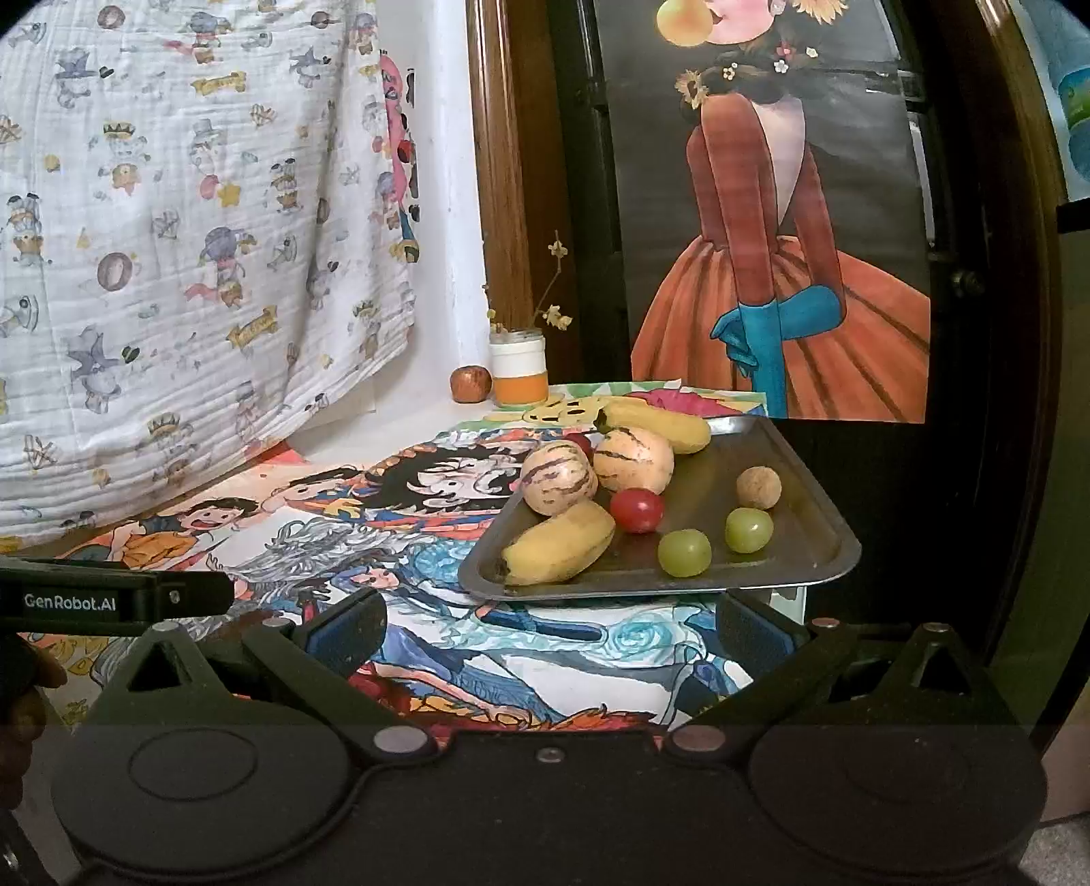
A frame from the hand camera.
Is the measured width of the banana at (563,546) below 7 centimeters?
yes

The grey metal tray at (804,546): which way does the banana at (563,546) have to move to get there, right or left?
right

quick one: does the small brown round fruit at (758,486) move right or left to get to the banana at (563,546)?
left

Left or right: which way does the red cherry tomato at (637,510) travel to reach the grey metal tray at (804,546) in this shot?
right

